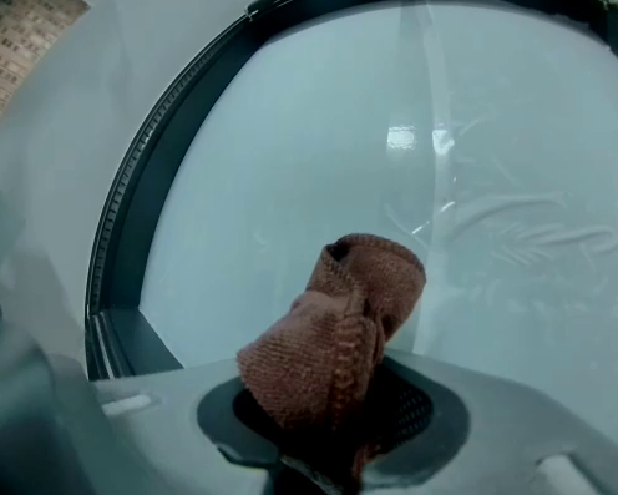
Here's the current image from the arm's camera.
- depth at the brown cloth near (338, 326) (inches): 2.4
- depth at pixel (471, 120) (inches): 3.6
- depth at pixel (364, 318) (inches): 2.5
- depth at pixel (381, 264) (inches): 2.9
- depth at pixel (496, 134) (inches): 3.1
